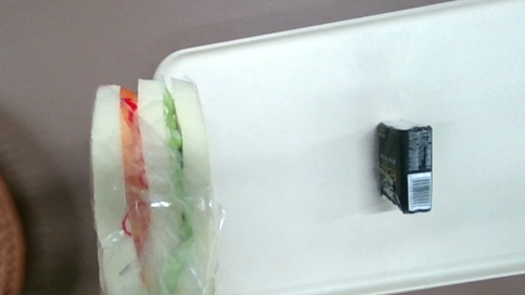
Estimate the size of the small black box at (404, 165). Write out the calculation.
Real size ≈ 7.3 cm
Edges: (404, 127), (404, 213)
Apparent size = 213 - 127 = 86 px
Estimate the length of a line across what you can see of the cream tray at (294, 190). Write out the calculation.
Real size ≈ 27.2 cm
Edges: (352, 20), (401, 291)
Apparent size = √((401 - 352)² + (291 - 20)²) = 275 px
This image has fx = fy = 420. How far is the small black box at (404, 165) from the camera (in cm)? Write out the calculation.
Depth = focal length · real size / apparent size = 420 · 7.3 / 86 = 35.7 cm
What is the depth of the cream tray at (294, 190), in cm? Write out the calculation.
Depth = focal length · real size / apparent size = 420 · 27.2 / 275 = 41.5 cm
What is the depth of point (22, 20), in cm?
37.8
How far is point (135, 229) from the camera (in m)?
0.138
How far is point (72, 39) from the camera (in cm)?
38.1
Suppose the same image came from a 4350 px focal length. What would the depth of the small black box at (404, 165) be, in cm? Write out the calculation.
Depth = focal length · real size / apparent size = 4350 · 7.3 / 86 = 369.2 cm
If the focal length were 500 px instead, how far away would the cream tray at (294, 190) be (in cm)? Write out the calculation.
Depth = focal length · real size / apparent size = 500 · 27.2 / 275 = 49.5 cm
